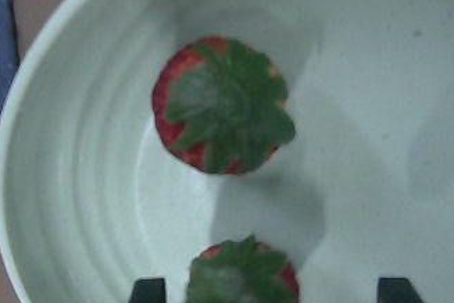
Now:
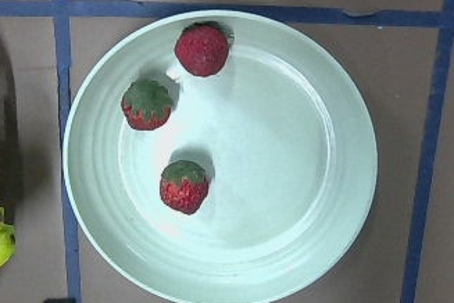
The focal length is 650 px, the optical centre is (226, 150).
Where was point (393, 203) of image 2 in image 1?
out of view
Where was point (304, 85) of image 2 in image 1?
out of view
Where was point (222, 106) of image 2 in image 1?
[409, 103]
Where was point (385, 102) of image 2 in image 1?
out of view
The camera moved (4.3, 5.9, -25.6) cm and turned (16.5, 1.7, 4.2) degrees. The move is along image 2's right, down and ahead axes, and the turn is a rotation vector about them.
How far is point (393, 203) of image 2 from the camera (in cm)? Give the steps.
Same point in image 1: out of view, so can't triangulate
Depth by eye ≈ 43.3 cm
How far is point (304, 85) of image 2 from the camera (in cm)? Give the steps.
Same point in image 1: out of view, so can't triangulate
Depth by eye ≈ 39.9 cm
